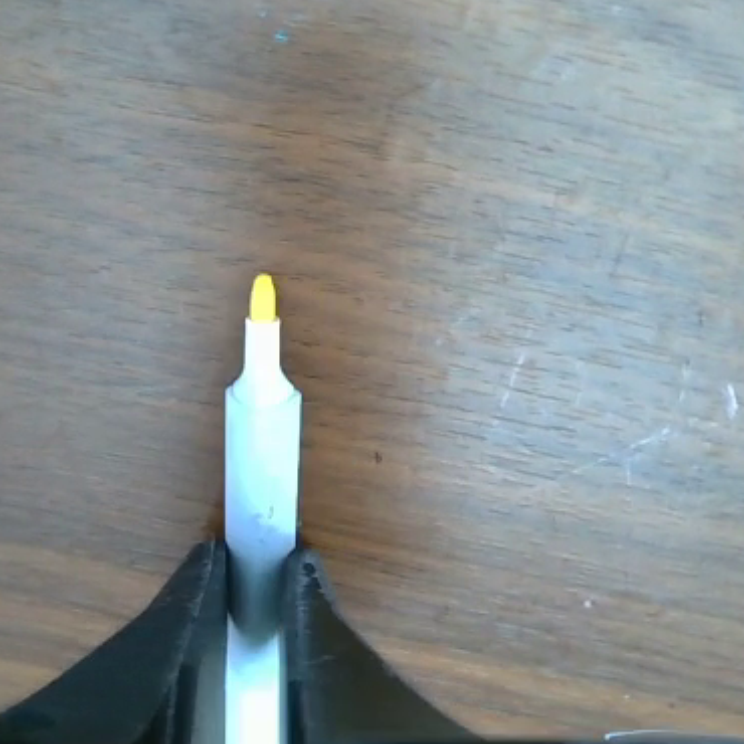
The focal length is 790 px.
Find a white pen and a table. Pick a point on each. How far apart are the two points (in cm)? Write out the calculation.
White pen: at (260, 429), depth: about 13.4 cm
Table: at (652, 248), depth: about 12.3 cm
Offset across the image: about 6.8 cm
Depth offset = 13.4 - 12.3 = 1.1 cm
Total distance = sqrt(offset across the image^2 + depth offset^2) = sqrt(6.8^2 + 1.1^2) = 6.9 cm
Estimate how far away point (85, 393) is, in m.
0.139
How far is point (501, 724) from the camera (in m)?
0.165
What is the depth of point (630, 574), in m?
0.148
